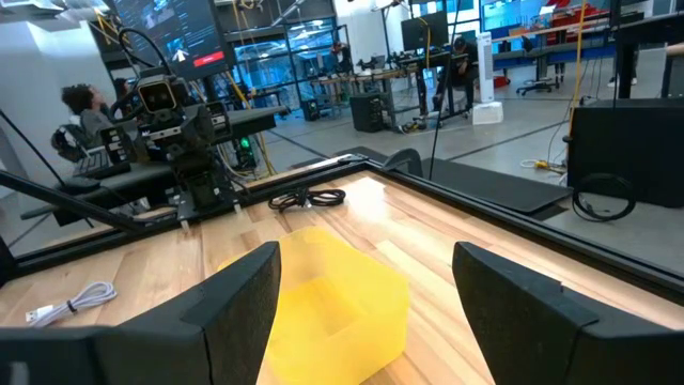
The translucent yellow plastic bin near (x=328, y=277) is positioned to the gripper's left.
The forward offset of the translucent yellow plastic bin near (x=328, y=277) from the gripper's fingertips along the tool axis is 10.7 inches.
